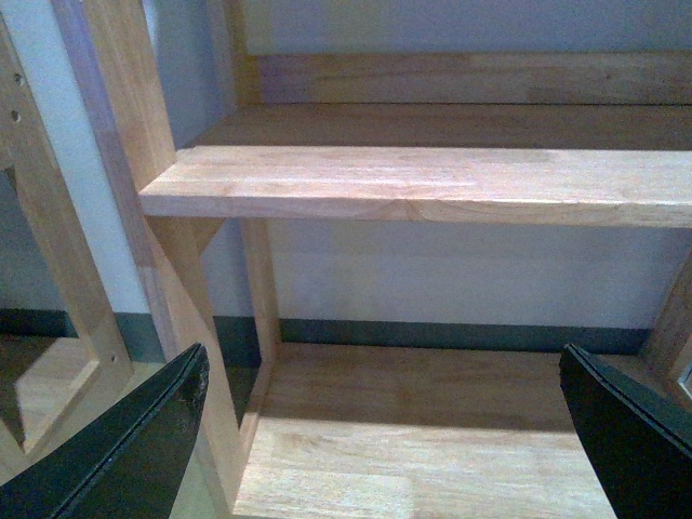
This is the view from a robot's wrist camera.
[request] the depth at the bare shelf board near 433,178? A rough figure will do.
[reply] roughly 300 mm
[request] the depth at the surface at 463,436? A rough figure will do.
[reply] roughly 596 mm
[request] the depth at the surface at 340,381? A rough figure will do.
[reply] roughly 677 mm
[request] the depth at the surface at 196,276? A rough figure will do.
[reply] roughly 360 mm
